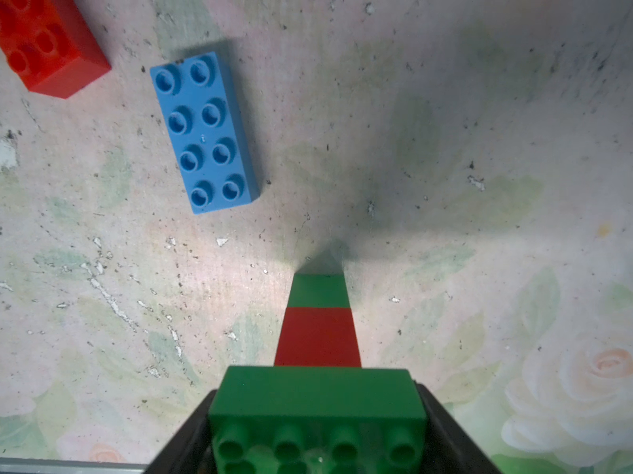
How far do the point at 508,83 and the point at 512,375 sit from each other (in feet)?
0.572

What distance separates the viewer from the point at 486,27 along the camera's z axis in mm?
135

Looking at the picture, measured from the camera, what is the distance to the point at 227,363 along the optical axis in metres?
0.186

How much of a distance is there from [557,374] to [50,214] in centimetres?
34.6

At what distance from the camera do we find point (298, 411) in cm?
7.1

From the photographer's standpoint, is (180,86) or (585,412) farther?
(585,412)

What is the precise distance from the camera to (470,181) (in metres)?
0.154

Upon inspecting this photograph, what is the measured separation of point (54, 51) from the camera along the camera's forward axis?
0.116 metres

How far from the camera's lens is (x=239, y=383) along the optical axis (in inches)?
3.07

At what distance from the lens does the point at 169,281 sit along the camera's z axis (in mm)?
170

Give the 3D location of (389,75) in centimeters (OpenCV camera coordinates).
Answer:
(3.8, -7.7, 14.0)

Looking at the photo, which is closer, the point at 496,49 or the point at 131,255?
the point at 496,49

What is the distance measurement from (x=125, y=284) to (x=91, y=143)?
8.1 centimetres

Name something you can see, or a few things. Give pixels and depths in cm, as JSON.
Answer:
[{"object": "red brick", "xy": [318, 335], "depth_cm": 11.5}, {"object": "wide green brick", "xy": [318, 394], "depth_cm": 7.5}, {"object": "table", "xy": [502, 164], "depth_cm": 15.1}, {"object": "small green brick", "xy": [319, 290], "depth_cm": 14.9}]

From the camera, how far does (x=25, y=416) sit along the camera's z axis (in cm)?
20.0

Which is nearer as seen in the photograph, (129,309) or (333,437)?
(333,437)

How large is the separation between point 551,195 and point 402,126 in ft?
0.307

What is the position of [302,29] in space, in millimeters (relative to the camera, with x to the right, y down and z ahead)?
(-7, -96, 135)
